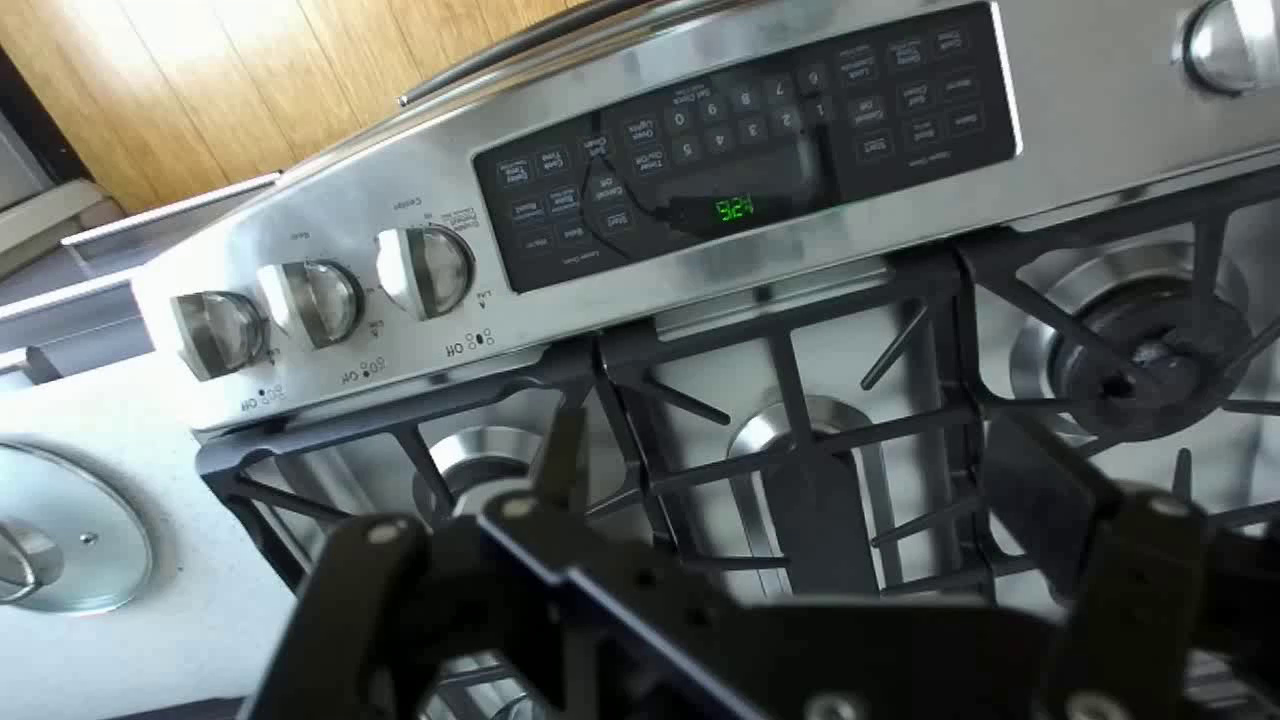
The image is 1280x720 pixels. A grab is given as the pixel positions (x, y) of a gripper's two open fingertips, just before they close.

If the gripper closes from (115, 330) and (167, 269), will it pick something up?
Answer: No

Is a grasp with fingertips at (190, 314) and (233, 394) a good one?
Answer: No

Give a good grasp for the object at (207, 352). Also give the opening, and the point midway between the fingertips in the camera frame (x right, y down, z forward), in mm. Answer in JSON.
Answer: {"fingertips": [[181, 379], [245, 332]], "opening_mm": 57, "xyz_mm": [-255, -4, 432]}

